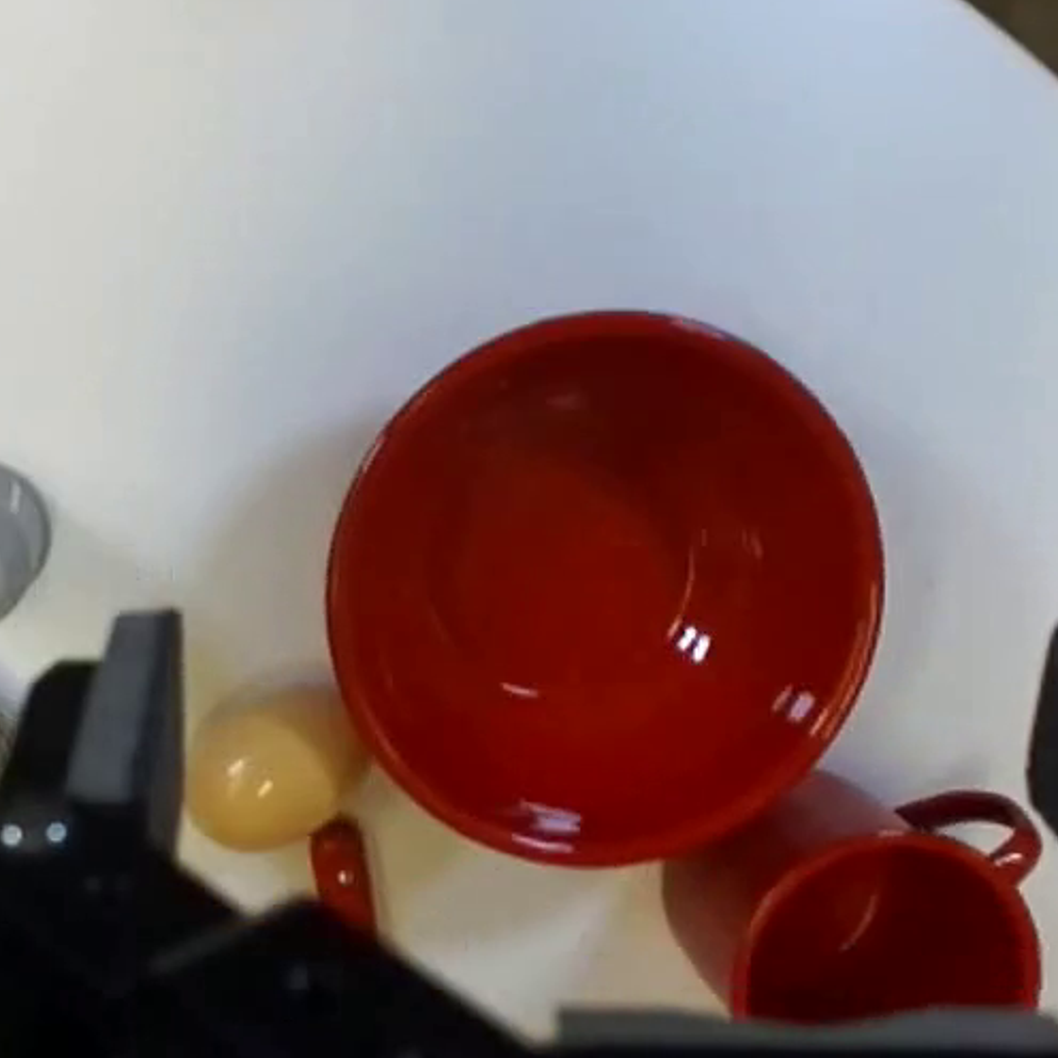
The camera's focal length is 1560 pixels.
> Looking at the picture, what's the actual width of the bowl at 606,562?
about 6.3 in
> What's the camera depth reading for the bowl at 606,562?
about 20.0 in
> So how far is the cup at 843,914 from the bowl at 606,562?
about 5.6 in
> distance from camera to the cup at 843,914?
about 20.5 in
